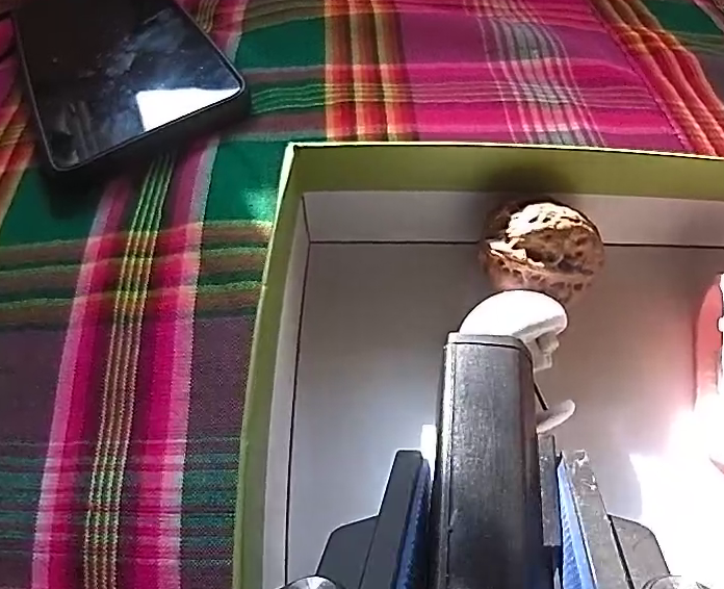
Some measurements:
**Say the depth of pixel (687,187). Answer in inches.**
6.0 inches

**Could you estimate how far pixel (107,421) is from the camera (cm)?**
14.9 centimetres

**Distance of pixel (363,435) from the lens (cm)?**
14.3 centimetres

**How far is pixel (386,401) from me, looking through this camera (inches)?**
5.8 inches

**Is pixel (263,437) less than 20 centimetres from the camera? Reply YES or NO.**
YES

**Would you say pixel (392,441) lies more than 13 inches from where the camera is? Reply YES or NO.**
NO

